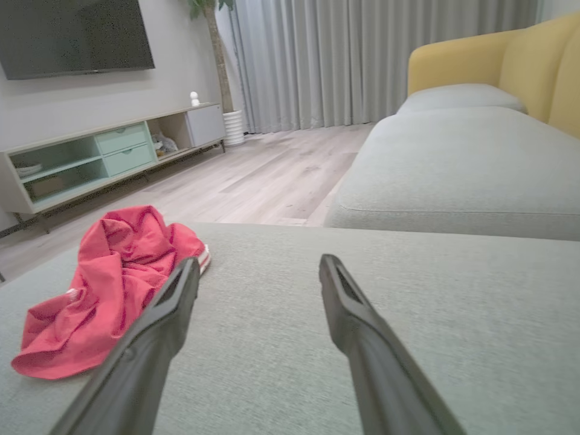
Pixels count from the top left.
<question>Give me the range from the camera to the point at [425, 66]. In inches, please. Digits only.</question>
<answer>98.1</answer>
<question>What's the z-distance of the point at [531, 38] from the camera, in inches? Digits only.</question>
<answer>61.4</answer>
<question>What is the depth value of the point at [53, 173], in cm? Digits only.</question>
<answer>183.5</answer>
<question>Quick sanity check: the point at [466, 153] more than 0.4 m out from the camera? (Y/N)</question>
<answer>Y.</answer>
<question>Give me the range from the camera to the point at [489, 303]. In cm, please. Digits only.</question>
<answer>25.3</answer>
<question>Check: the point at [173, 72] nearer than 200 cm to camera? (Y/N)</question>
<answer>N.</answer>
